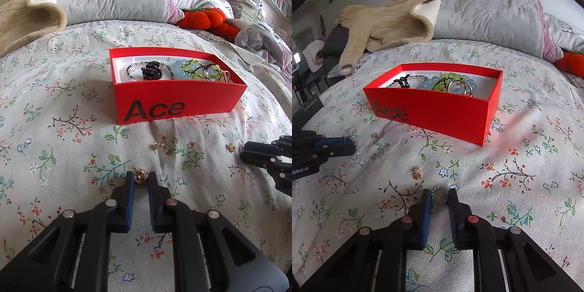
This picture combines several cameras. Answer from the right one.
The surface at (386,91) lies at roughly 6.0 inches from the camera.
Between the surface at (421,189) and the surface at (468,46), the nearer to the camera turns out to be the surface at (421,189).
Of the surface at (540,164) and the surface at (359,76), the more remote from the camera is the surface at (359,76).
